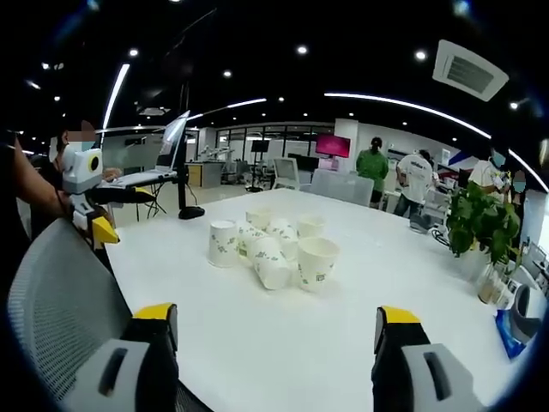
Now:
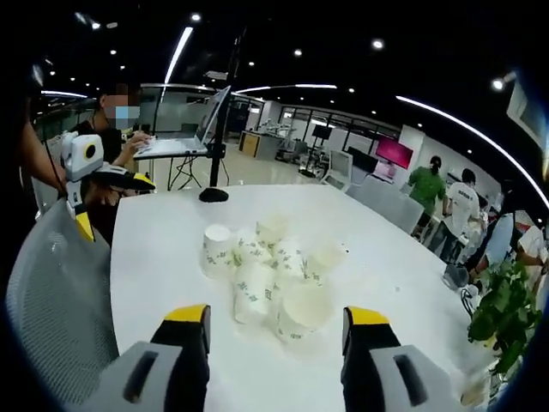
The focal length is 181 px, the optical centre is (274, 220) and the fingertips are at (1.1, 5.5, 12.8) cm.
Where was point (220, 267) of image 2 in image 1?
[230, 254]
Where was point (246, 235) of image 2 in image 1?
[243, 224]
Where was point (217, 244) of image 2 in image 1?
[226, 231]
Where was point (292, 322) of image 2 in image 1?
[315, 259]
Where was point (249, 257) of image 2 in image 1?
[252, 239]
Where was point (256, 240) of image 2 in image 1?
[252, 226]
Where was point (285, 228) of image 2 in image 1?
[268, 215]
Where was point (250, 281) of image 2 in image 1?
[266, 249]
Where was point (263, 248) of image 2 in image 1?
[260, 230]
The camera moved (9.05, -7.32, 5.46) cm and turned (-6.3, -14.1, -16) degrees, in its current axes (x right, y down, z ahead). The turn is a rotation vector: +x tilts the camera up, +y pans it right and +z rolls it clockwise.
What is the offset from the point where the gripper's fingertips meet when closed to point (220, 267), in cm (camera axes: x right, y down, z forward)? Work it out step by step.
Match in image 1: (230, 254)
Lens distortion: small
Without the rotation = (230, 254) rotated by (6.3, 14.1, 16) degrees = (271, 226)
Shift in x = 271 - 220 = 51 px
Pixels from centre = 271 - 274 = -3 px
Depth = (focal length · move right - pixels from centre · move ahead) / shift = (181 · 9.05 - (-3) · 5.46) / 51 = (1638.05 - (-16.38)) / 51 = 1654.43 / 51 = 32.4 cm
Right of the camera ≈ -10.4 cm
Down from the camera ≈ 9.0 cm
Offset = (right, down, depth) - fingertips = (-10.4, 9.0, 32.4) - (1.1, 5.5, 12.8) = (-11.5, 3.5, 19.6) cm
Is that point where the fingertips would close? no
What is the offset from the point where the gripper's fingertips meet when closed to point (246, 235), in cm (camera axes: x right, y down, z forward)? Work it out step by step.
Match in image 1: (243, 224)
Lens distortion: small
Without the rotation = (243, 224) rotated by (6.3, 14.1, 16) degrees = (290, 202)
Shift in x = 290 - 246 = 44 px
Pixels from centre = 290 - 274 = 16 px
Depth = (focal length · move right - pixels from centre · move ahead) / shift = (181 · 9.05 - 16 · 5.46) / 44 = (1638.05 - 87.36) / 44 = 1550.69 / 44 = 35.2 cm
Right of the camera ≈ -5.6 cm
Down from the camera ≈ 3.1 cm
Offset = (right, down, depth) - fingertips = (-5.6, 3.1, 35.2) - (1.1, 5.5, 12.8) = (-6.7, -2.4, 22.4) cm
Is that point where the fingertips would close? no
